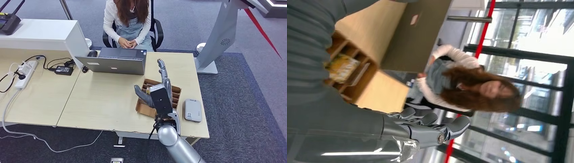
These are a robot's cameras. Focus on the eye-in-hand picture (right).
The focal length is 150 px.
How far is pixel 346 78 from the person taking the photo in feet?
1.02

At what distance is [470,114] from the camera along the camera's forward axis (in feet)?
4.10

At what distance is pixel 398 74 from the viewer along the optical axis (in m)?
0.61

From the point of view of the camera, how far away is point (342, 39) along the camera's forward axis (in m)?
0.31
